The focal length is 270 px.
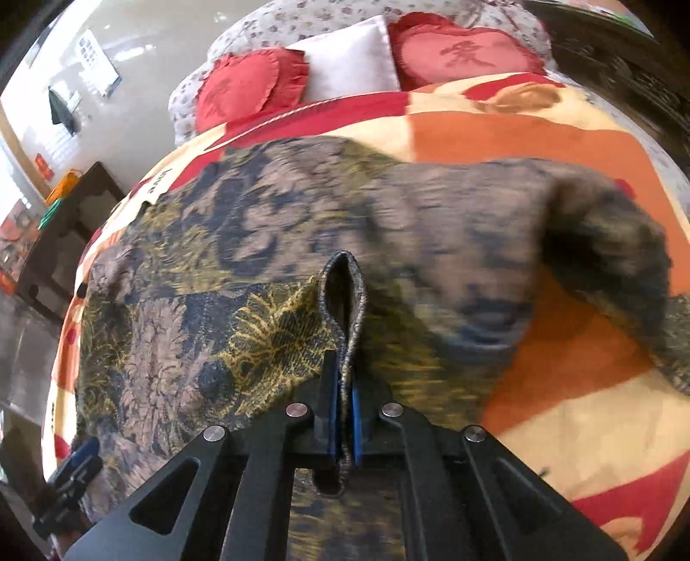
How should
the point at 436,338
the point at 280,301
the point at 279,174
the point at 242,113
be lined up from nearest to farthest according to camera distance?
1. the point at 436,338
2. the point at 280,301
3. the point at 279,174
4. the point at 242,113

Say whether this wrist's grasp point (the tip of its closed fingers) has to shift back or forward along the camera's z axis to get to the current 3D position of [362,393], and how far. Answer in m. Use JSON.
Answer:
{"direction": "back", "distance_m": 0.040}

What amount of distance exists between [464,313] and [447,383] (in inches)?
1.48

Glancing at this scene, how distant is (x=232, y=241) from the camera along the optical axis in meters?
0.168

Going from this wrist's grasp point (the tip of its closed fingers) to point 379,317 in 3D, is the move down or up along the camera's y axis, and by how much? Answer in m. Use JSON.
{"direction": "up", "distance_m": 0.024}

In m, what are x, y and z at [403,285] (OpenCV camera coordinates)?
(0.025, -0.002, 0.115)

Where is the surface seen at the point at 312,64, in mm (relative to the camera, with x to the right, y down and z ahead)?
(-78, -533, 457)

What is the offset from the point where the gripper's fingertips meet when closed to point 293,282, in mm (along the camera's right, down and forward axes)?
(-30, -41, 14)

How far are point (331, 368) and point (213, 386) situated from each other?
0.275 ft

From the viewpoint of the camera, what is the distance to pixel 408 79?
1.661 feet

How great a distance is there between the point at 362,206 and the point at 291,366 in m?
0.090

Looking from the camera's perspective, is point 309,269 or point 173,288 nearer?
point 309,269

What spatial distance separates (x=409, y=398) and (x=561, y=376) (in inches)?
3.70

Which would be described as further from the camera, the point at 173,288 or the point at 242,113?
the point at 242,113

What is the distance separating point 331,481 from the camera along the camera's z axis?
0.098 m

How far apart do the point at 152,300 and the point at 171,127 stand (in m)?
1.341

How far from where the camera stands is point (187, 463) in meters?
0.052

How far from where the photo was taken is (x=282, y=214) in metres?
0.154

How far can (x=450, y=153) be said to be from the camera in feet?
0.520

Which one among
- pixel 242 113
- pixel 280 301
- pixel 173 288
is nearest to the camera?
pixel 280 301

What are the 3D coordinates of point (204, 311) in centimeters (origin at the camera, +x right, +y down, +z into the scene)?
(-9.8, 1.5, 16.5)

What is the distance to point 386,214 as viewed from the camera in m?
0.121

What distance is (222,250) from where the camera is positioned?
0.563 ft

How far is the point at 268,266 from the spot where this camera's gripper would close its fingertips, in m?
0.072

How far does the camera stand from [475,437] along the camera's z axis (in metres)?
0.064

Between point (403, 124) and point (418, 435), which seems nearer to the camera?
point (418, 435)
